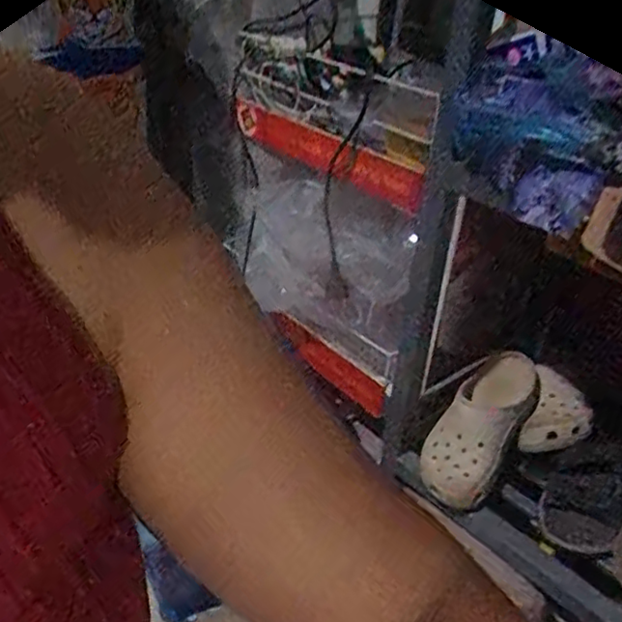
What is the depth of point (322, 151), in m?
0.920
